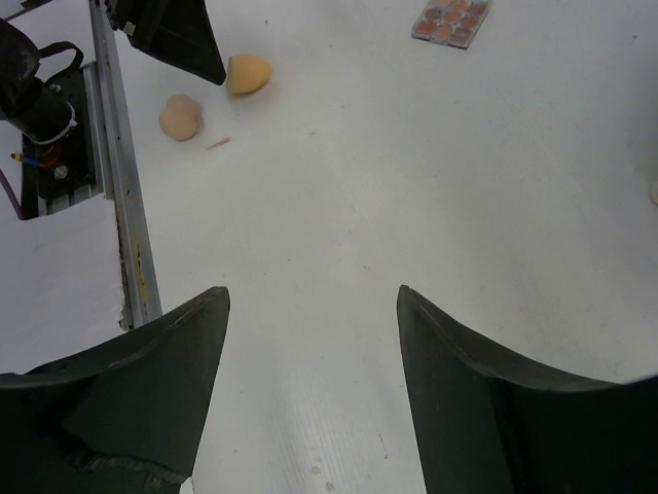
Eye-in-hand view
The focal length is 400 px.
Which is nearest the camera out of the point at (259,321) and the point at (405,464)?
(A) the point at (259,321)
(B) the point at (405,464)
(B) the point at (405,464)
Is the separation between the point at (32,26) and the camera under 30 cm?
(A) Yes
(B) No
(B) No
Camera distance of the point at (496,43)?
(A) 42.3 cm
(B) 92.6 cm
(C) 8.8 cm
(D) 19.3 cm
(A) 42.3 cm
